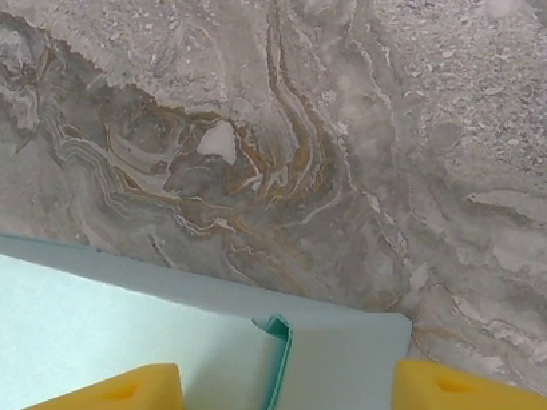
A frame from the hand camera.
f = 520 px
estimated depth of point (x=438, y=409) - 0.07 m
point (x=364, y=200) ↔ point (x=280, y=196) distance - 0.04 m
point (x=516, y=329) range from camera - 0.17 m
